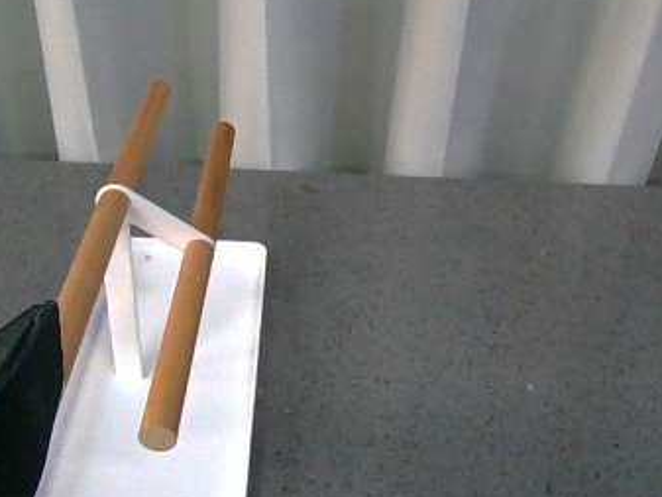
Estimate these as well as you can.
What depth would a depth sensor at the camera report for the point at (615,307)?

~560 mm

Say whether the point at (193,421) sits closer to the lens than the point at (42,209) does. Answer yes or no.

Yes

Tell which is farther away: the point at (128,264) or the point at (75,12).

The point at (75,12)

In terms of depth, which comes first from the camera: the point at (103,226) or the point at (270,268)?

The point at (103,226)

